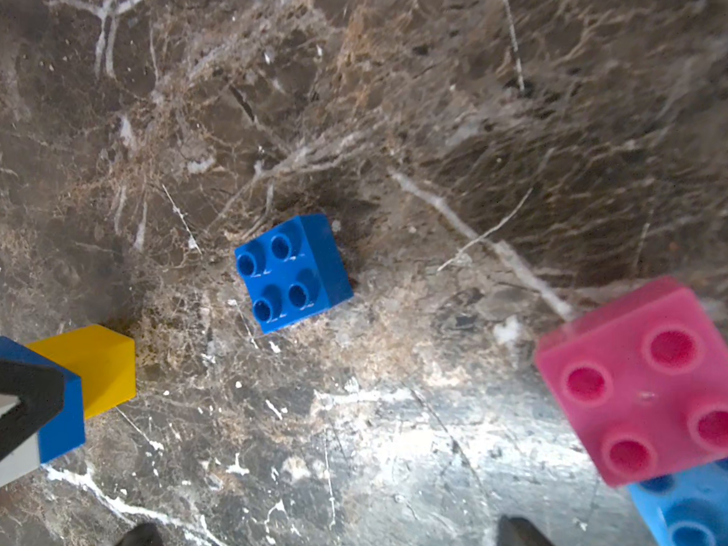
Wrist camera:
1. The studded blue brick at (290,264) doesn't move. Which direction in the frame, up or down, does the red lego block at (654,393) have to travel to reach it?
up
2. Which way across the photo must the red lego block at (654,393) be dragged so that it reaches the studded blue brick at (290,264)? Answer right or left.
left
